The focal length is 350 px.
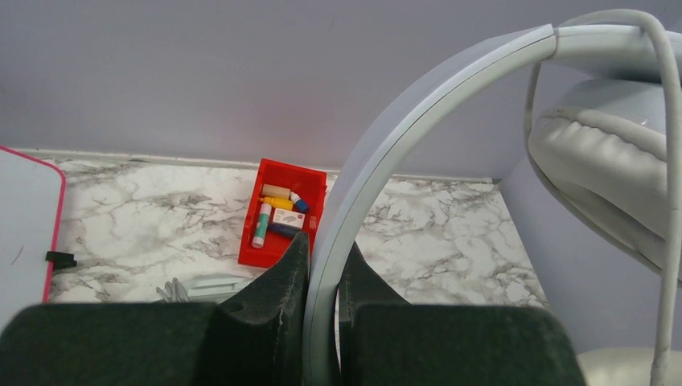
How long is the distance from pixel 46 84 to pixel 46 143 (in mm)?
142

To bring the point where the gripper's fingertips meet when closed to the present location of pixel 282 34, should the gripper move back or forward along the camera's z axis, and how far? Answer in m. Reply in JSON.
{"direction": "forward", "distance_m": 0.332}

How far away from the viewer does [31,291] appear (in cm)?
44.6

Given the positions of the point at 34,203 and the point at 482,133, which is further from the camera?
the point at 482,133

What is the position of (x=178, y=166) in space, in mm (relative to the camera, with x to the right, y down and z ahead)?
(-312, -58, 652)

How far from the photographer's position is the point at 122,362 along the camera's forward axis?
3.0 cm

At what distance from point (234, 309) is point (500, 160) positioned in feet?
2.793

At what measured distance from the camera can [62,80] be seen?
49.6 cm

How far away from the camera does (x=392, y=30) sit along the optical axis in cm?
49.6

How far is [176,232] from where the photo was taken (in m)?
0.581

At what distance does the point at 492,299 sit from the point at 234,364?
73.5 centimetres

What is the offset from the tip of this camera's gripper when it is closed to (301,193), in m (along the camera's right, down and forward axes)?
(-0.074, -0.026, 0.521)

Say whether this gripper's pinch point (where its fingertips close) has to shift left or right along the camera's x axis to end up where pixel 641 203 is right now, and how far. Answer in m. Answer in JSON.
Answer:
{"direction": "right", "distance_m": 0.088}

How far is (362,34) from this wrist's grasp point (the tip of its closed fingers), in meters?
0.430

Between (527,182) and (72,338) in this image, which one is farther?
(527,182)

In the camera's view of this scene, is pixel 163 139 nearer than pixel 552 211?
Yes

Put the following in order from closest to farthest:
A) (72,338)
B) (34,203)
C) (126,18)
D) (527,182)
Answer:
1. (72,338)
2. (126,18)
3. (34,203)
4. (527,182)

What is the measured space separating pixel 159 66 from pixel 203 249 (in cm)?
28.9

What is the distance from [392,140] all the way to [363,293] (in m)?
0.037

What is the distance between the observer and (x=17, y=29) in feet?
1.411

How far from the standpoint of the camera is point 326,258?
0.305ft

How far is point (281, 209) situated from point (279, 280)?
55.7 centimetres

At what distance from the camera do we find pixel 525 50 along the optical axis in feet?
0.274

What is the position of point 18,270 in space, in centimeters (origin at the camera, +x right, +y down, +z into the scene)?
(-41.8, 9.4, 44.2)

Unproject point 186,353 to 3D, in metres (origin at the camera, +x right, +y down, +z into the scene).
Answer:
(-0.014, 0.014, 0.031)

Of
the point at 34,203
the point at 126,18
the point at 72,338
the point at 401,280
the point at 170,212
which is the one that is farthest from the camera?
the point at 401,280

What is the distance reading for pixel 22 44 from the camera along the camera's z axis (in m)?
0.446
